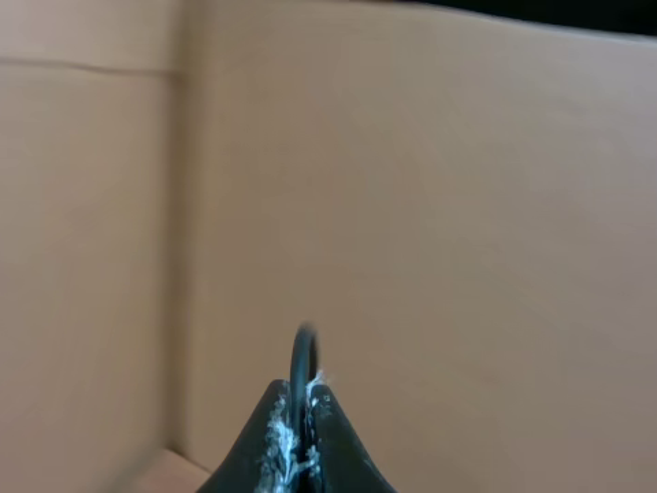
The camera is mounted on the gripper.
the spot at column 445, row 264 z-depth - 489 mm
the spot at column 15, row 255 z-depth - 427 mm
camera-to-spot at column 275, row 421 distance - 73 mm
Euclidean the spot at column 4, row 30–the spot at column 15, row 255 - 207 mm
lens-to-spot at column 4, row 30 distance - 365 mm
